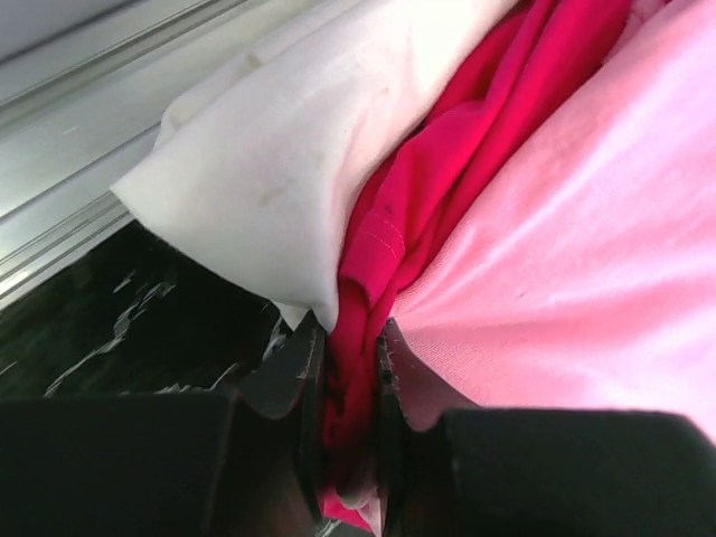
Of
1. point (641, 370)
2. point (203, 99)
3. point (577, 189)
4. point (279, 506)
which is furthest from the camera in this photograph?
point (641, 370)

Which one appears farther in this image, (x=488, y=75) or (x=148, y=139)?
(x=488, y=75)

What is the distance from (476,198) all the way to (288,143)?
6.6 cm

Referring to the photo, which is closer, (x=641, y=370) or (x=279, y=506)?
(x=279, y=506)

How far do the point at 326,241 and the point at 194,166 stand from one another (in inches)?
1.66

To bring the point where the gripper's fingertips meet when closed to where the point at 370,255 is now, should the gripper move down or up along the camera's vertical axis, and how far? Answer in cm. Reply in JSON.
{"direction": "up", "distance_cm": 2.4}

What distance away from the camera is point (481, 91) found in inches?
6.28

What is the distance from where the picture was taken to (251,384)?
0.086 m

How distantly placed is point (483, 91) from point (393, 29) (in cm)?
4.2

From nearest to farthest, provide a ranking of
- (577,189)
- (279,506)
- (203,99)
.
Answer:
1. (279,506)
2. (203,99)
3. (577,189)

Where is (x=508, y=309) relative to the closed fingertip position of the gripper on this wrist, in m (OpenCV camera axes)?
(0.054, -0.006, 0.004)

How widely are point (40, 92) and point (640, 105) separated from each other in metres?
0.190

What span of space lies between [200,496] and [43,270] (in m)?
0.118

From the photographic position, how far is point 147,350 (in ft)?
0.463

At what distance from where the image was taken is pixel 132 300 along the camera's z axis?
137 millimetres

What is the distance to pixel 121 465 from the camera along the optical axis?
31 mm

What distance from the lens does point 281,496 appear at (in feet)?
0.202

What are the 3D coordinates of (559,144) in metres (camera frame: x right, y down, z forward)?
(0.069, -0.044, 0.150)

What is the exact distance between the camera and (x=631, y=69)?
0.497 feet

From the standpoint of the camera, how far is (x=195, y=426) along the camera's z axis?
0.036m

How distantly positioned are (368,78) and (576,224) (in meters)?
0.090

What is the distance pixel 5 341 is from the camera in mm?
120

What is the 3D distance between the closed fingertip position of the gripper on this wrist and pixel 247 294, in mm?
41

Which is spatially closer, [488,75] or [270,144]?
[270,144]

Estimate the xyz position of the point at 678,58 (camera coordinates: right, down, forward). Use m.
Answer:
(0.115, -0.077, 0.155)

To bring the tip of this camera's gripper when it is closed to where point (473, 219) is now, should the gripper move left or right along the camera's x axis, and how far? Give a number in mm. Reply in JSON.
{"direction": "right", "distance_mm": 40}

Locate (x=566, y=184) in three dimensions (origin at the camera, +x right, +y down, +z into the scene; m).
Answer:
(0.072, -0.031, 0.150)
